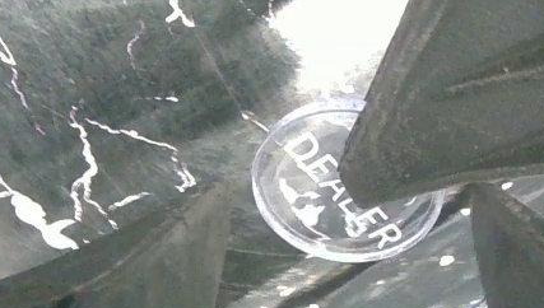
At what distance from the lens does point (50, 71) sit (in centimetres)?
22.2

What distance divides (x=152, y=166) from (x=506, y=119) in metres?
0.165

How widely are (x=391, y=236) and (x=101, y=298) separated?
21.1cm

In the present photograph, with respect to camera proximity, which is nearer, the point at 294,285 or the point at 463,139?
the point at 463,139

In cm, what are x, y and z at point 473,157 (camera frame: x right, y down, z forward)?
(4.6, 0.1, 12.0)

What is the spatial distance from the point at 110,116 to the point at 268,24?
0.073 m

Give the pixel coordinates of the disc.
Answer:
(302, 185)

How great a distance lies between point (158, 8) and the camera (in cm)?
22.0

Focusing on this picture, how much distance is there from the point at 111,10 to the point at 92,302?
0.524ft

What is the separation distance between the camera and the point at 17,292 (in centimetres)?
8.1

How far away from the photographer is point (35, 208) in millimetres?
240

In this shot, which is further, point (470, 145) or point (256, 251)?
point (256, 251)

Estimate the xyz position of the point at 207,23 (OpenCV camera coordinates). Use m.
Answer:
(-0.025, -0.053, 0.226)

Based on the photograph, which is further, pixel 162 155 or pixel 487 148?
pixel 162 155

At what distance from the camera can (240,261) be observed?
0.879 ft

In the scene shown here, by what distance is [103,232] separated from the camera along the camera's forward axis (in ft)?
0.819

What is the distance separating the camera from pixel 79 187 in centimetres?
24.1

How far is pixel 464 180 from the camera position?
0.122 meters
